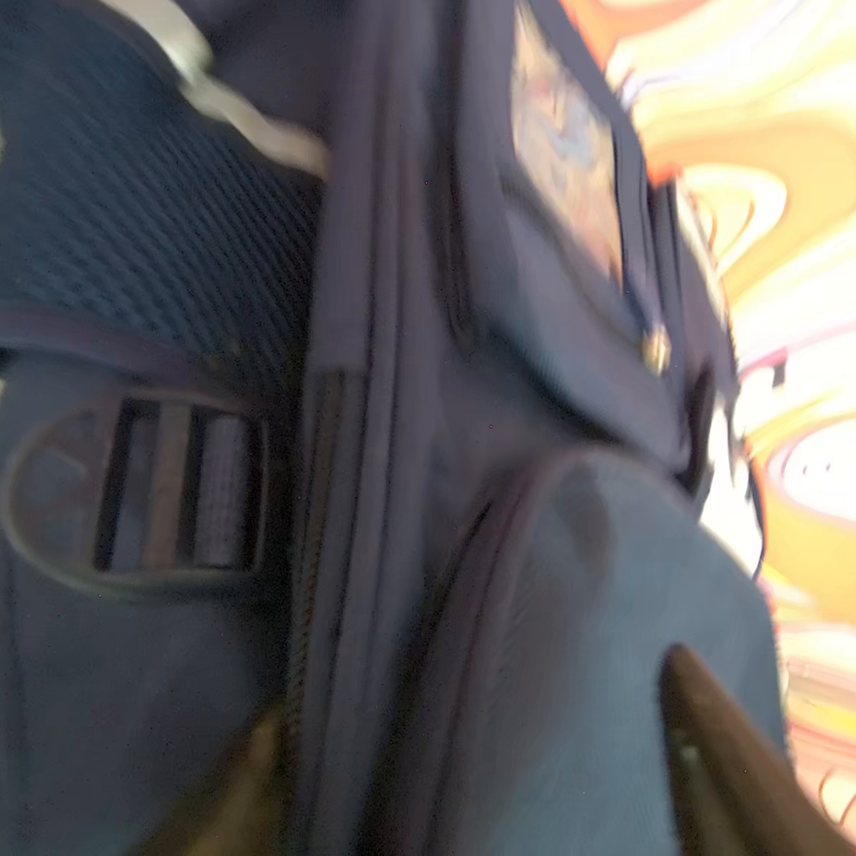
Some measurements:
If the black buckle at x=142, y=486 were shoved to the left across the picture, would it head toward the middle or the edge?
the edge
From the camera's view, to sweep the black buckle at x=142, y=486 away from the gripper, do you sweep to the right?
no
